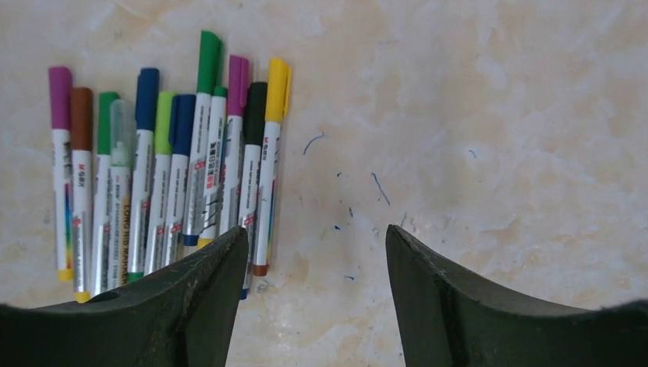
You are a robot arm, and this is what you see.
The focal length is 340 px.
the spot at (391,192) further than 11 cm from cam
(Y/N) Y.
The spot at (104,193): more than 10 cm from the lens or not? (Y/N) Y.
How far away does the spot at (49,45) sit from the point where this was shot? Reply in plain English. The spot at (49,45) sits 24 cm from the camera.
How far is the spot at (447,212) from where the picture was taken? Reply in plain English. The camera sees the spot at (447,212) at a depth of 22 cm.
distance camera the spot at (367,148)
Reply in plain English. From where the picture was taken, the spot at (367,148) is about 23 cm away.
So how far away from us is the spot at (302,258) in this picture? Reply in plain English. The spot at (302,258) is at a depth of 22 cm.
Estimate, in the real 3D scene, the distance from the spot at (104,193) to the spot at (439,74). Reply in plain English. As the crow flies, the spot at (104,193) to the spot at (439,74) is 24 cm.
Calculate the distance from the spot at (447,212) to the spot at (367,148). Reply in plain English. distance from the spot at (447,212) to the spot at (367,148) is roughly 7 cm
